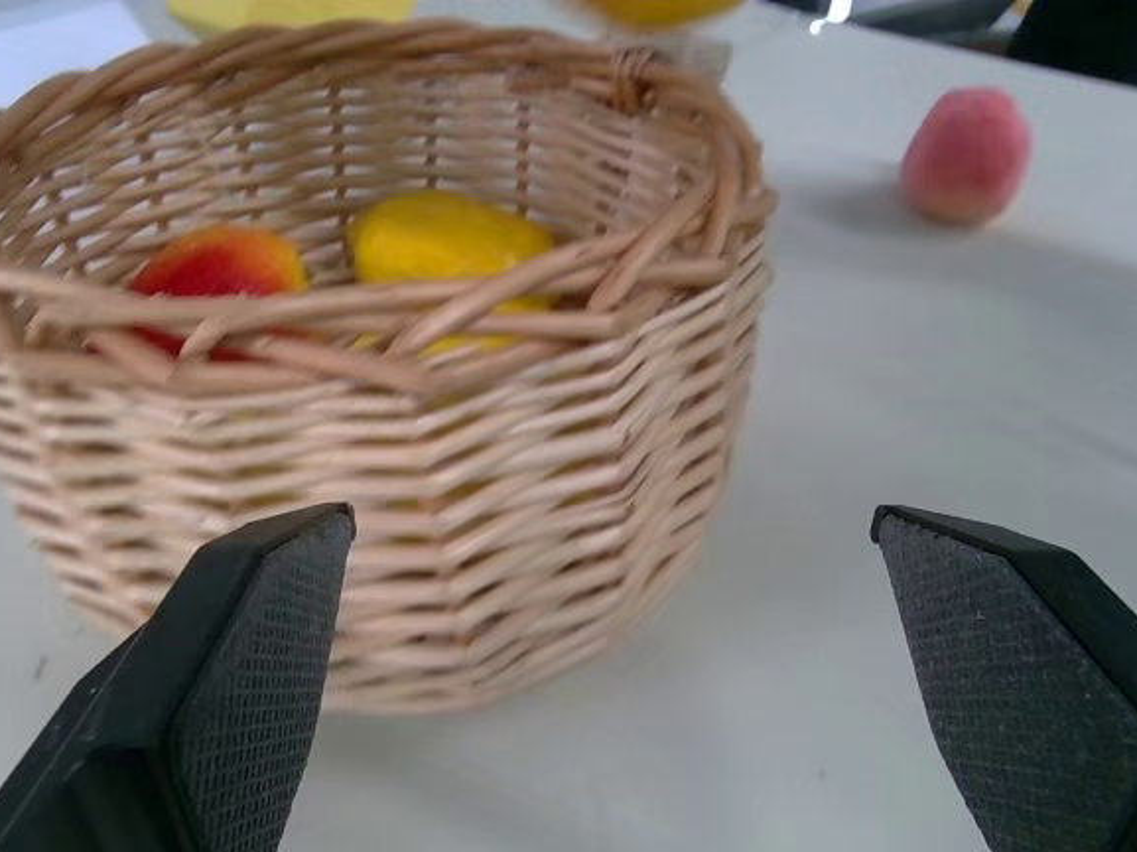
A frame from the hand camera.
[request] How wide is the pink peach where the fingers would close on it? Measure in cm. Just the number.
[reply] 5.8
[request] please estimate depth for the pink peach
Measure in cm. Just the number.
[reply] 37.6
